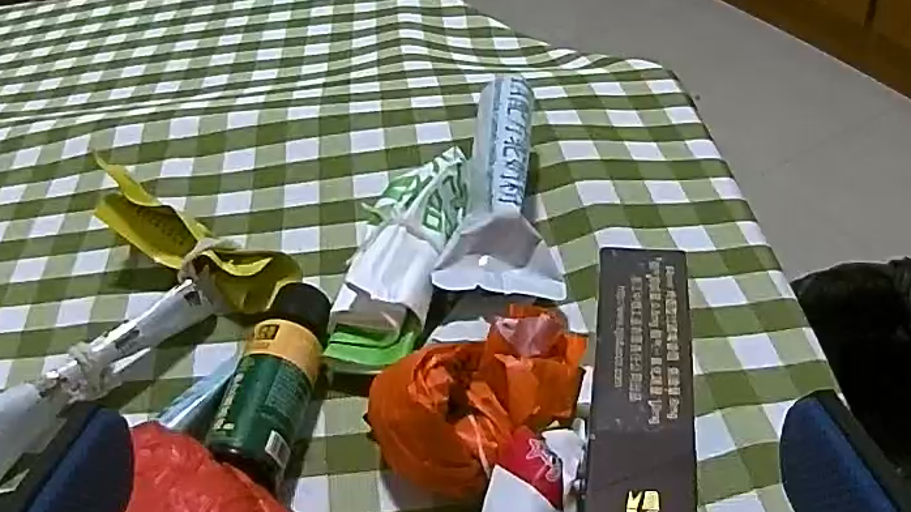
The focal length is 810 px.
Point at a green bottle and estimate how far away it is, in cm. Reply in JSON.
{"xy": [268, 388], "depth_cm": 20.7}
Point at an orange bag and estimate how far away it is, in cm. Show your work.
Location: (477, 401)
Endpoints: (388, 466), (563, 323)
Span in the image = sqrt((563 - 388)**2 + (466 - 323)**2) = 226 px
Real span ~ 5.9 cm
Depth = focal length * real span / span in the image = 810 * 5.9 / 226 = 21.1 cm
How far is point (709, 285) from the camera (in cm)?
25.7
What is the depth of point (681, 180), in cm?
30.4
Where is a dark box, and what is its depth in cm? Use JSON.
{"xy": [640, 440], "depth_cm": 15.1}
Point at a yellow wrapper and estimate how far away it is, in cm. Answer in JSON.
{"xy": [183, 238], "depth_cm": 27.5}
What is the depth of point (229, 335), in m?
0.26
